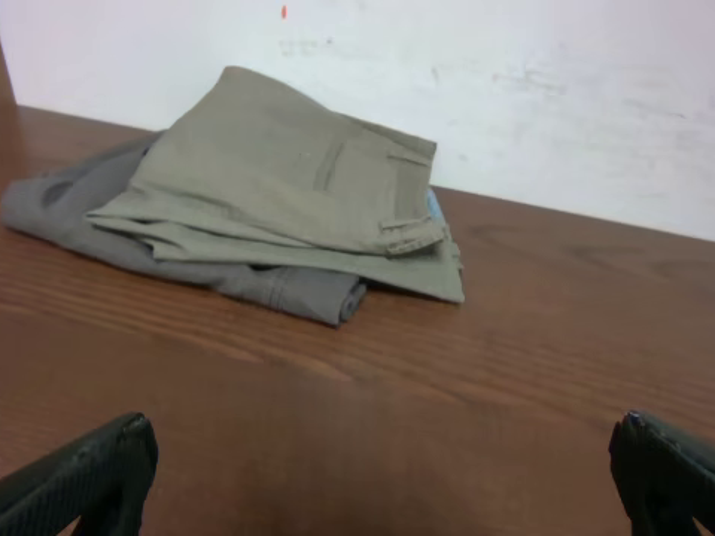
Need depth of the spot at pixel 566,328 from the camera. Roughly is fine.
The depth is 39cm.
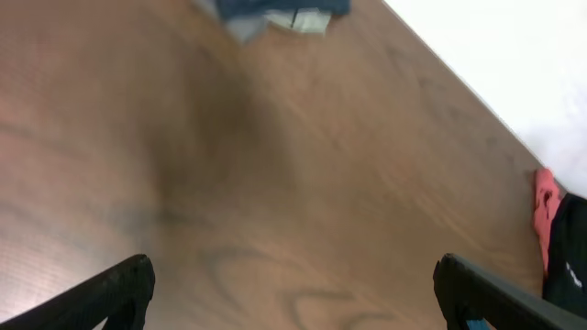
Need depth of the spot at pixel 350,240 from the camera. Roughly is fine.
The depth is 42cm.
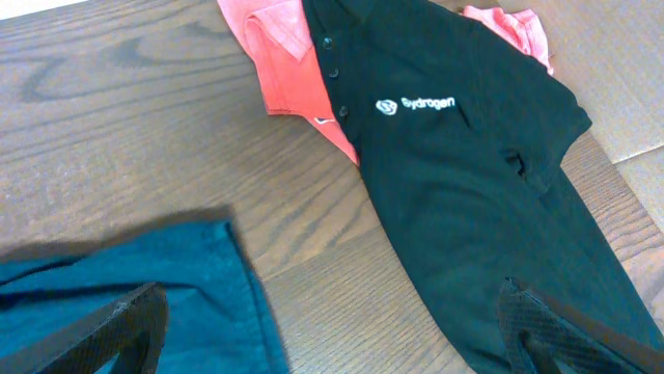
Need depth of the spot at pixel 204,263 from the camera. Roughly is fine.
The depth is 30cm.
